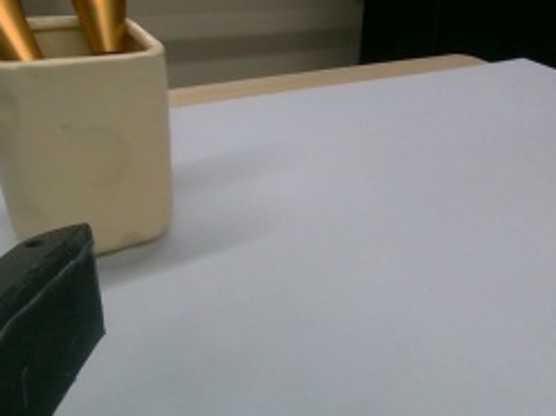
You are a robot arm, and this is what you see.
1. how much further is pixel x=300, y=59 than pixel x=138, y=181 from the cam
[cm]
About 163.9 centimetres
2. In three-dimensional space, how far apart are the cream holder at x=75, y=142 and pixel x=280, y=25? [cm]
About 166.8 centimetres
